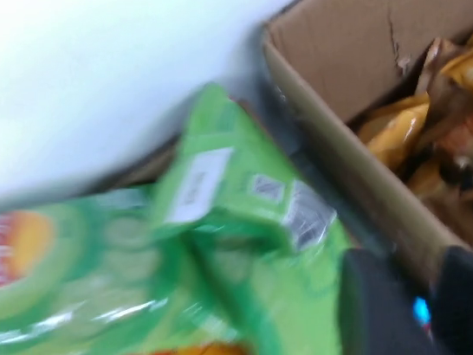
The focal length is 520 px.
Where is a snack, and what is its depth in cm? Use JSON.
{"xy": [230, 171], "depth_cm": 26.0}
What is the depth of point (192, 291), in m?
0.263
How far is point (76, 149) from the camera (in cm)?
31.3
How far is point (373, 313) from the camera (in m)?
0.084
